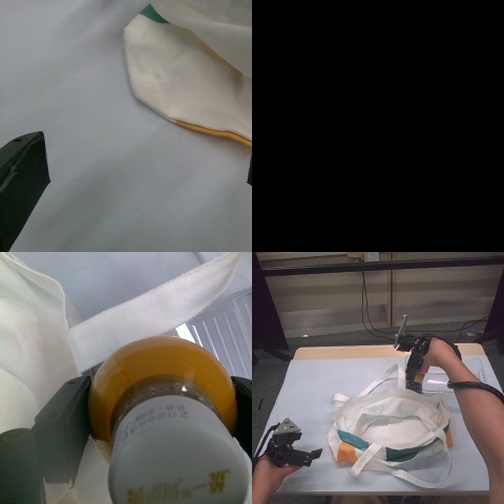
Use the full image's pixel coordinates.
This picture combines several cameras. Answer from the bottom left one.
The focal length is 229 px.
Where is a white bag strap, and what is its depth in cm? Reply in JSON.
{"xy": [153, 315], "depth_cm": 12.2}
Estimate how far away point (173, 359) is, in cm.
8.0
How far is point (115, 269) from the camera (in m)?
0.20
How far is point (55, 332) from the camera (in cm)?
15.4
